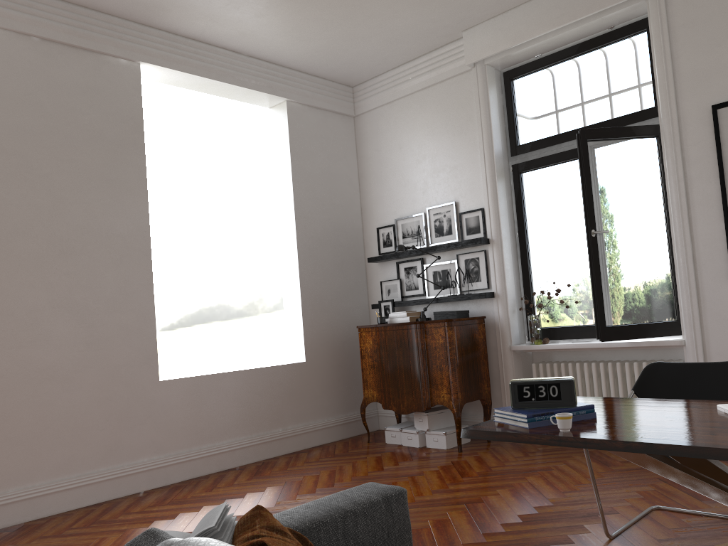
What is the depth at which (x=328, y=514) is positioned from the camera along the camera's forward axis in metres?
1.99

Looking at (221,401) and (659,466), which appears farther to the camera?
(221,401)

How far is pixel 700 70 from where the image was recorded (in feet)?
15.8

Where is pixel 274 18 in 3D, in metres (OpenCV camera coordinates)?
(-0.80, -2.39, 5.62)

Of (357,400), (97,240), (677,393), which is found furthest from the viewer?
(357,400)

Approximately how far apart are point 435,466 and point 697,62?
12.4ft

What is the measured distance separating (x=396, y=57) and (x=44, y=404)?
470 cm

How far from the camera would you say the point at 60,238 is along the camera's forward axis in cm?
491

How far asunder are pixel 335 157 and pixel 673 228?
3.66 meters

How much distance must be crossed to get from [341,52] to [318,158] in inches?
44.6

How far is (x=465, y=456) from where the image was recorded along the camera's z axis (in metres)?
5.52

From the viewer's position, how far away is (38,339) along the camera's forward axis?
4.72 metres

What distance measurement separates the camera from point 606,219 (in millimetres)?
5172

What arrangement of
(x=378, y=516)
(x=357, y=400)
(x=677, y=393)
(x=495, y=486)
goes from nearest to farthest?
(x=378, y=516) → (x=677, y=393) → (x=495, y=486) → (x=357, y=400)

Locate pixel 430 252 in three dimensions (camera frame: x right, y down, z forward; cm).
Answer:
(69, -35, 651)

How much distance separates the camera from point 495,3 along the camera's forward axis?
5655 mm

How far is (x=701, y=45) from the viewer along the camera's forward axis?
15.8 feet

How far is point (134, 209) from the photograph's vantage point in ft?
17.6

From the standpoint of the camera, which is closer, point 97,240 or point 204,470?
point 97,240

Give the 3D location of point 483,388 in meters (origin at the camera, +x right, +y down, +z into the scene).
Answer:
(1.14, 0.97, 5.99)

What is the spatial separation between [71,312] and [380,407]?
3568mm

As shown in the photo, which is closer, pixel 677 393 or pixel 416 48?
pixel 677 393

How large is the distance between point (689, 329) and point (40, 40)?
5537 mm
